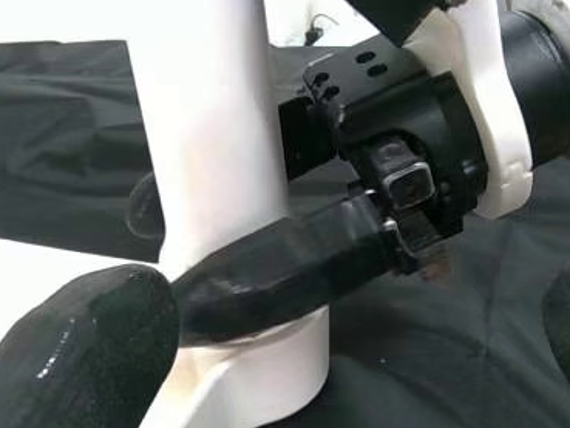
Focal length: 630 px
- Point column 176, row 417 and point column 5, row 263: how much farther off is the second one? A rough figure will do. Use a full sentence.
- Along the optical axis, point column 5, row 263 is offset behind point column 176, row 417 by 103 millimetres.
